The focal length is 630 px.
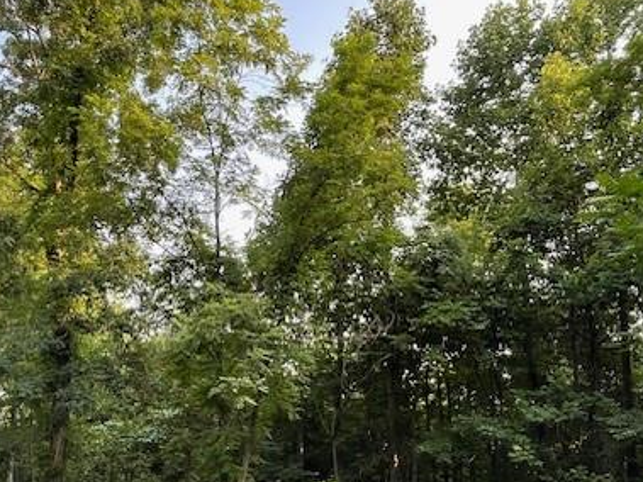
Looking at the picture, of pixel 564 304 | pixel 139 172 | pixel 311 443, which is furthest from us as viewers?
pixel 311 443

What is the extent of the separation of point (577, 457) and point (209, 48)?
9963 mm

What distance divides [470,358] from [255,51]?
787 centimetres

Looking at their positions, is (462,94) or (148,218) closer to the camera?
(148,218)

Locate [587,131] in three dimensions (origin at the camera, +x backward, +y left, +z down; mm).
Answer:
(-12768, -5019, -2057)

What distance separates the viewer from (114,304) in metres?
10.7

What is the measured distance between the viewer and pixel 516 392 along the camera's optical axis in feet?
40.4

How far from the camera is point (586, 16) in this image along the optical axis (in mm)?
14321

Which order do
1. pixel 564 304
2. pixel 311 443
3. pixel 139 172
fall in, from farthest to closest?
pixel 311 443
pixel 564 304
pixel 139 172

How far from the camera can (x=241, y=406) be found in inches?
336

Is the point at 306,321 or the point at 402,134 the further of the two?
the point at 402,134

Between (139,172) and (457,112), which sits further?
(457,112)

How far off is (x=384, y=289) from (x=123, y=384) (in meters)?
5.39

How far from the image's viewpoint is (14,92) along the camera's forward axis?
11745 mm

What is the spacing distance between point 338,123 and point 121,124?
11.2ft

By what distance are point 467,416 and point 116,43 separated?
9.90 metres

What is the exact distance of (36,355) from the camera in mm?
10346

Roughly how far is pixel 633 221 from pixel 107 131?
7505 millimetres

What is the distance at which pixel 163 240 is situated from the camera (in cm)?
1047

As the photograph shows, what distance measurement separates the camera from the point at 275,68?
10626mm

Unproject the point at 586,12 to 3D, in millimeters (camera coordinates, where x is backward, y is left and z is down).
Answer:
(-14308, -5523, -4791)

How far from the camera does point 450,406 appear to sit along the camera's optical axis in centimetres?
1463

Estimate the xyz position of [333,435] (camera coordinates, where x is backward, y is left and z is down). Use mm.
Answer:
(-13459, -236, 4194)
